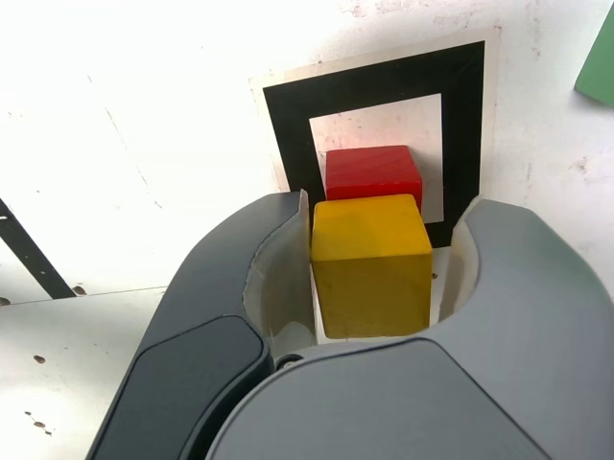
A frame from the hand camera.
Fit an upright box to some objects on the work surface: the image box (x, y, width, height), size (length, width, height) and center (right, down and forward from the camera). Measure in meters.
red block: [326, 146, 96, 64]; [0.038, 0.010, 0.041]; [0.028, -0.027, 0.171] m

